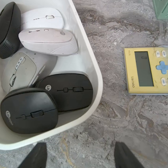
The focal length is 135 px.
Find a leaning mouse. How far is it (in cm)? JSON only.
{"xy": [5, 37], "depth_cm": 21.9}
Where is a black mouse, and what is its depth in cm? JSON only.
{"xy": [29, 110], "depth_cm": 17.6}
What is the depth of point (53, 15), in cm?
26.6
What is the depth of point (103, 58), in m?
0.258
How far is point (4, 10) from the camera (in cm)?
24.8
